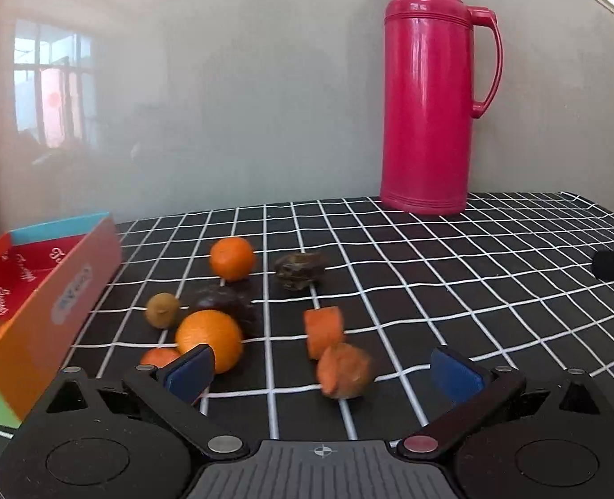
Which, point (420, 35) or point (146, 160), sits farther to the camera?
point (146, 160)

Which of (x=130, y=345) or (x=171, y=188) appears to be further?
(x=171, y=188)

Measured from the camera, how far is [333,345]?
177 mm

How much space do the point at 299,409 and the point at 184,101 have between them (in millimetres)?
456

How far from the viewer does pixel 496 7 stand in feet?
1.37

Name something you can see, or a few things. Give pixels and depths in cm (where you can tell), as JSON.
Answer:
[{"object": "blurred orange-brown fruit", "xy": [344, 371], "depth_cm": 16.1}, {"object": "small orange fruit", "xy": [159, 357]}, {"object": "coloured box", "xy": [51, 308], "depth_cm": 18.5}, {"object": "tangerine", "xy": [232, 257], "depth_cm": 27.6}, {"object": "tall red thermos", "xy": [431, 89], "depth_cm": 37.8}, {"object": "large orange", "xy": [210, 339]}]

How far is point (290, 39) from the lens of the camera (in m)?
0.43

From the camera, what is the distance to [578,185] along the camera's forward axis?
0.59 meters

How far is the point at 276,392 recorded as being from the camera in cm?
17.9

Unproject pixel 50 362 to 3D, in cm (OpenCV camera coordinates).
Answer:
(-18.1, 7.5, 17.1)

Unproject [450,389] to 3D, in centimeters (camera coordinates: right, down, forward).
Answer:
(5.3, 5.2, 10.8)

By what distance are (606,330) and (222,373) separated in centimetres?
30.7

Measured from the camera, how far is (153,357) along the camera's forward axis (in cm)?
16.7

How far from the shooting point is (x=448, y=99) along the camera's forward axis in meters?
0.38

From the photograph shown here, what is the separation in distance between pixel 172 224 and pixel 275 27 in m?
0.33

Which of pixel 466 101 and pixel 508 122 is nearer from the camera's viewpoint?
pixel 466 101

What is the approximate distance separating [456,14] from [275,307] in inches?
16.70

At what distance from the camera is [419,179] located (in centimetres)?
42.7
